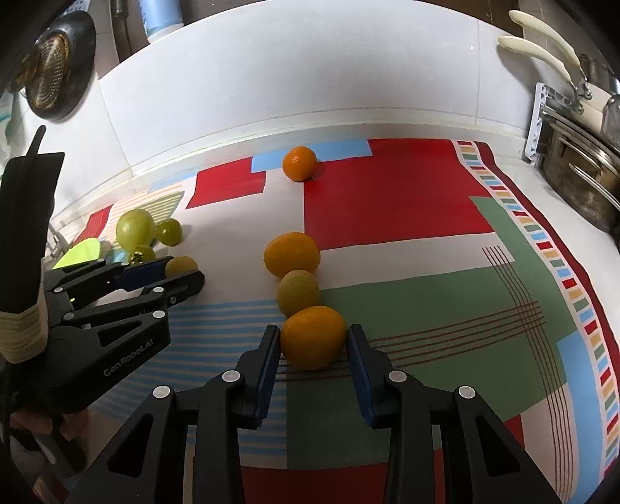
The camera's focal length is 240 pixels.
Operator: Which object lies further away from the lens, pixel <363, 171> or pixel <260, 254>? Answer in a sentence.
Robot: Seen from the camera, of pixel <363, 171> and pixel <260, 254> the further one is pixel <363, 171>.
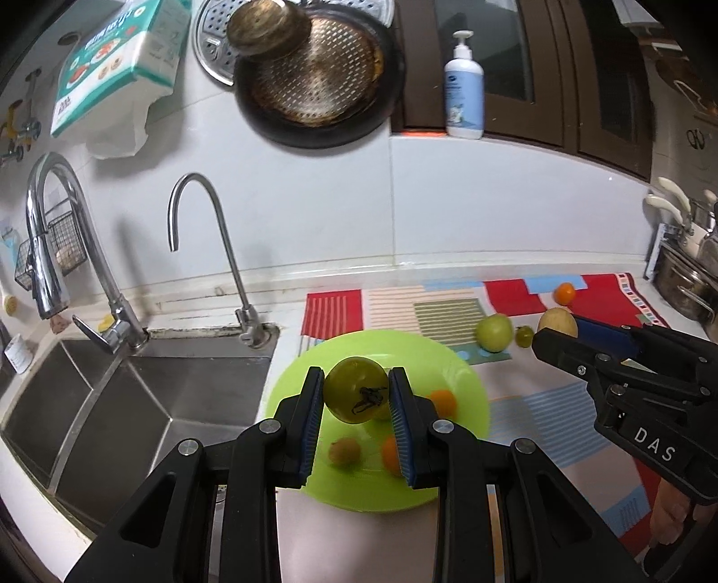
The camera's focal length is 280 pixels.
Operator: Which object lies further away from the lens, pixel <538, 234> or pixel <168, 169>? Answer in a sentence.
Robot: Seen from the camera, of pixel <538, 234> and pixel <168, 169> the further one is pixel <538, 234>.
